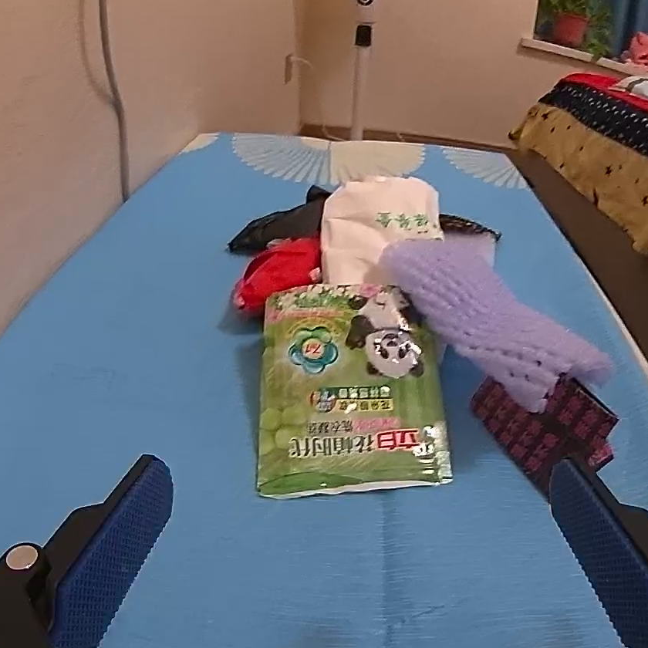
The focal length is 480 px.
If this image were rotated a full 360 degrees, on which side of the green panda packet @ 352,408 would the dark patterned wrapper be, left or right?
Answer: Right.
Once the picture is given a quarter turn to the left, is the green panda packet @ 352,408 positioned lower or higher than the dark patterned wrapper?
Answer: Lower.
